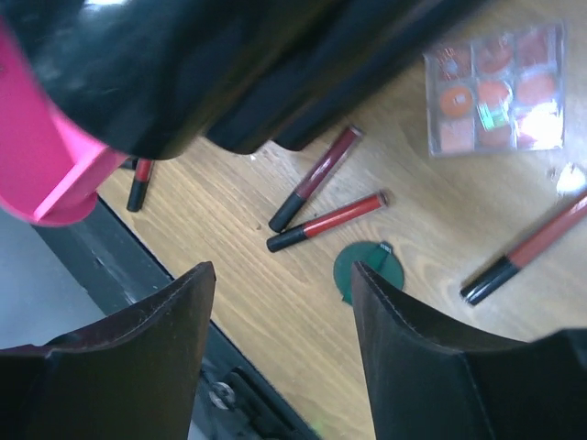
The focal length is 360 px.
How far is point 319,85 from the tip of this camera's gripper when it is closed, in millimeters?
85

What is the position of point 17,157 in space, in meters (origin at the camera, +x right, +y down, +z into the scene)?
(-0.136, -0.032, 0.174)

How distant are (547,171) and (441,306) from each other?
109 millimetres

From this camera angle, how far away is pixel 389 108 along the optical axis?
0.794 feet

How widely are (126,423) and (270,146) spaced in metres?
0.241

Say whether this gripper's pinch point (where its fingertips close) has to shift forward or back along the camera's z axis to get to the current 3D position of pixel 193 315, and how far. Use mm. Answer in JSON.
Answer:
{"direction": "back", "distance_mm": 27}

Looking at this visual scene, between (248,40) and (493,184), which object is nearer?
(248,40)

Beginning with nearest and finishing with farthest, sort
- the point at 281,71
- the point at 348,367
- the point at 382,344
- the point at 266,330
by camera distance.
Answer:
the point at 382,344 < the point at 281,71 < the point at 348,367 < the point at 266,330

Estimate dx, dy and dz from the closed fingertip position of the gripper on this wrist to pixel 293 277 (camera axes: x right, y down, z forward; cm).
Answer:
(0.4, 2.7, 15.6)

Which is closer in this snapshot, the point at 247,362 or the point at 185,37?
the point at 185,37

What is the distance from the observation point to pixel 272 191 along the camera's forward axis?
29.9 centimetres

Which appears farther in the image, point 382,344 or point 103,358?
point 382,344

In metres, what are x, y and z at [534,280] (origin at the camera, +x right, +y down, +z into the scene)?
(0.148, 0.036, 0.221)

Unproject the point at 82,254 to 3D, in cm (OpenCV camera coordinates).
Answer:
(-26.7, 4.1, 44.6)

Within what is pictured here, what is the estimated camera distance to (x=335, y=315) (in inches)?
11.57

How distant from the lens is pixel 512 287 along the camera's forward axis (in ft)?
0.748

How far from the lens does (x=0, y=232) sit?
1.750 feet

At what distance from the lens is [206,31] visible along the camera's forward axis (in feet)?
0.326

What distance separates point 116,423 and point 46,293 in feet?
1.782

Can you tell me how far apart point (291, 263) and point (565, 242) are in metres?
0.190

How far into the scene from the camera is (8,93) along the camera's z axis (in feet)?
0.604

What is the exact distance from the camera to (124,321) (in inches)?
3.41

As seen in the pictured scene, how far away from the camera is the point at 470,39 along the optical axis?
0.208 metres

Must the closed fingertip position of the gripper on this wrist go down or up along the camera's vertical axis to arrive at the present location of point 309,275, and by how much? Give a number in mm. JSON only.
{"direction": "down", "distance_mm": 25}

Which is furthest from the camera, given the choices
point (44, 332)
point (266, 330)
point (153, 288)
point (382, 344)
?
point (44, 332)

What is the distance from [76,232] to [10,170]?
309 mm

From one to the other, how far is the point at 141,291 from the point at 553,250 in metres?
0.387
